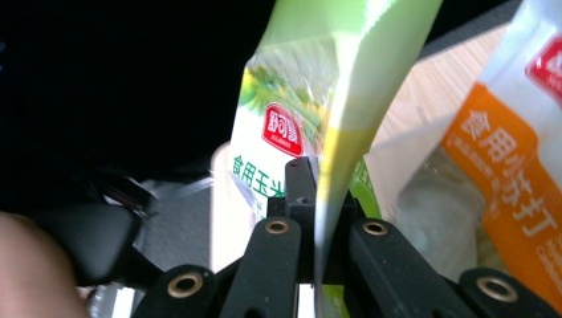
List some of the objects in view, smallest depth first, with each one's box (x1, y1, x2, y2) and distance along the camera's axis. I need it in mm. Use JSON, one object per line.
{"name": "orange white plastic bag", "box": [402, 0, 562, 313], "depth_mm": 132}
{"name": "black office chair", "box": [0, 0, 504, 289], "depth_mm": 886}

